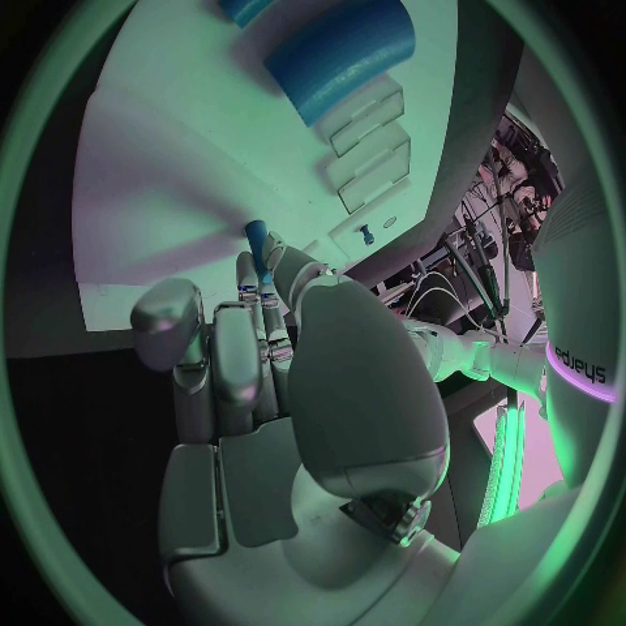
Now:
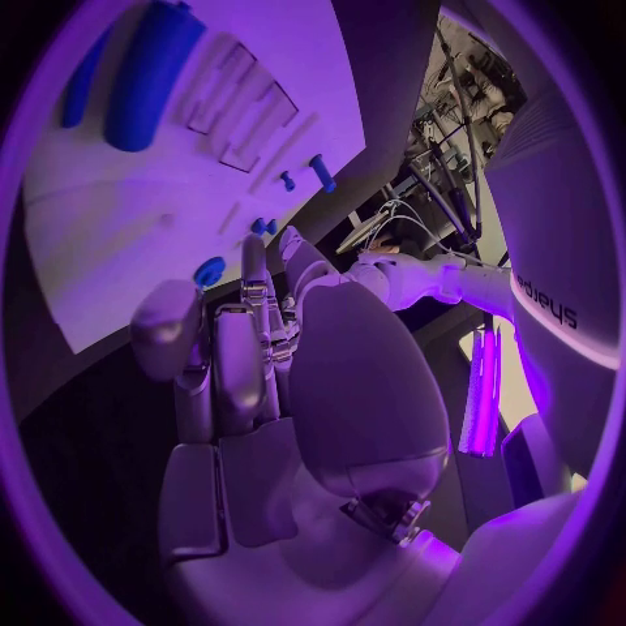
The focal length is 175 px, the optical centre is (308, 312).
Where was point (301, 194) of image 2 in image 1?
[366, 251]
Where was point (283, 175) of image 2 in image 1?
[363, 228]
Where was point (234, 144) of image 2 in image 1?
[355, 179]
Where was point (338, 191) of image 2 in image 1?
[387, 255]
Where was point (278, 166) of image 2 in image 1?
[364, 217]
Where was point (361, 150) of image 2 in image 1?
[420, 221]
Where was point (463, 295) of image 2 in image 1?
[492, 372]
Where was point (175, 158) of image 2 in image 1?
[292, 164]
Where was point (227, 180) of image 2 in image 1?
[320, 214]
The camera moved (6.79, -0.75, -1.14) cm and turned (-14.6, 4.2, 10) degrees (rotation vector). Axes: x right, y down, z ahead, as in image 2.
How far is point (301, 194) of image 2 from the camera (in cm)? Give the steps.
Match in image 1: (366, 251)
Lens distortion: too large to triangulate
Depth ≈ 27.9 cm
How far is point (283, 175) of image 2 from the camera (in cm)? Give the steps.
Match in image 1: (363, 228)
Lens distortion: too large to triangulate
Depth ≈ 19.4 cm
